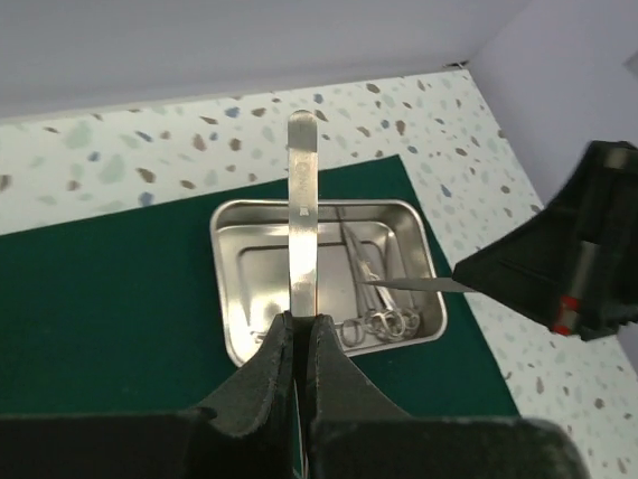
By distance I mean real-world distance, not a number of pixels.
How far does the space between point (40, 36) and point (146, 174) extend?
5.29 inches

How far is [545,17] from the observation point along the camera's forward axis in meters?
0.638

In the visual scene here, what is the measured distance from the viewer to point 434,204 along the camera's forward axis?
1.907ft

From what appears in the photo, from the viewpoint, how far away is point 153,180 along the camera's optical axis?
0.429 metres

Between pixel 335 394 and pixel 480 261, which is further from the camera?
pixel 480 261

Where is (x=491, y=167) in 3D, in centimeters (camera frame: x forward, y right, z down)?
(66.1, 26.5, -11.0)

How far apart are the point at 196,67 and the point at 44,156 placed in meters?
0.171

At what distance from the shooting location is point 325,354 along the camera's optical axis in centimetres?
10.6

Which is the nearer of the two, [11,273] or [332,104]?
[11,273]

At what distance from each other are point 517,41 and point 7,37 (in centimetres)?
66.9

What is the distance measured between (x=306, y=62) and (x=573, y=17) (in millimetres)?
395

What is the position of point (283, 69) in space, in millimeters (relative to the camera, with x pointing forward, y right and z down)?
(538, -43, -207)

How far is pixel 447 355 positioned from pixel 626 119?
1.376 feet

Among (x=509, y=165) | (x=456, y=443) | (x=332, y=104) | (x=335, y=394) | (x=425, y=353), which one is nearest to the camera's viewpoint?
(x=456, y=443)

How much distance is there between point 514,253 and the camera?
257mm

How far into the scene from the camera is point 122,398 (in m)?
0.350

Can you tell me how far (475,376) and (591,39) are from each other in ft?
1.613

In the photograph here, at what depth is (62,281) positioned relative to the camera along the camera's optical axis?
0.363 metres

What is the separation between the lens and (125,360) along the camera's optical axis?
1.183ft

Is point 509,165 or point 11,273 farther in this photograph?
point 509,165

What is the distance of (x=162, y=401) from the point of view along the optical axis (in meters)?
0.361

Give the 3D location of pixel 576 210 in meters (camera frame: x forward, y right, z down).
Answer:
(0.222, 0.134, -0.015)

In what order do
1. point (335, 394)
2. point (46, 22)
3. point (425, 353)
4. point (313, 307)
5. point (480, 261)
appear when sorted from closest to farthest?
point (335, 394)
point (313, 307)
point (480, 261)
point (46, 22)
point (425, 353)
